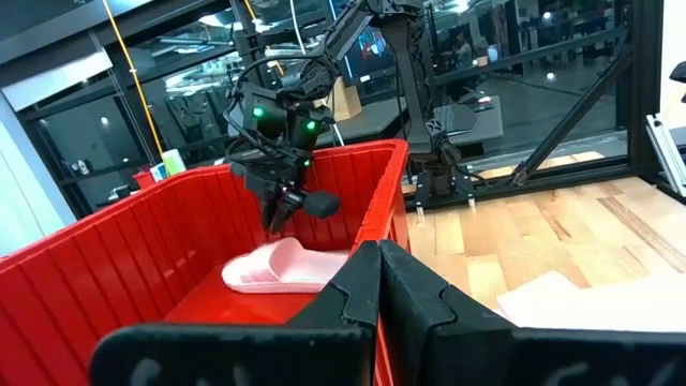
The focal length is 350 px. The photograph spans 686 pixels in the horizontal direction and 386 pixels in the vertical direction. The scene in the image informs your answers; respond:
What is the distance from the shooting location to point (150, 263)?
0.563 metres

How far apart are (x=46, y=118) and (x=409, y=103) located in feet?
14.960

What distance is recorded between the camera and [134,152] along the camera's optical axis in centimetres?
368.9

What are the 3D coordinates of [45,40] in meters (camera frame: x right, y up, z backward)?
(-2.862, 1.490, -3.268)

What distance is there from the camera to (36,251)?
0.409 metres

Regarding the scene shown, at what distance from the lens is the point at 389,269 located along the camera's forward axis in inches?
3.28

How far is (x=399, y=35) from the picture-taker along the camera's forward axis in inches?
25.27

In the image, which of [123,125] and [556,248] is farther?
[123,125]

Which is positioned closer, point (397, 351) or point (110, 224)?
point (397, 351)

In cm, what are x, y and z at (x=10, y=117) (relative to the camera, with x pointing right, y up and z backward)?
(-356.5, 84.2, -364.5)

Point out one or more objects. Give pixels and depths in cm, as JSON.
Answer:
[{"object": "bin", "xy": [241, 310], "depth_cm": 55.7}]

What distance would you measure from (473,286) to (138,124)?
3887 millimetres

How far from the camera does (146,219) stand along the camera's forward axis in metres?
0.567

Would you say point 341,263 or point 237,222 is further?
point 237,222

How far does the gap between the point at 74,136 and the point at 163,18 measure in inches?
66.89

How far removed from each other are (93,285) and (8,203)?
14.231 feet

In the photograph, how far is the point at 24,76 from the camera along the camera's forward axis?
3.522 m

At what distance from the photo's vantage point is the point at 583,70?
125.47 inches
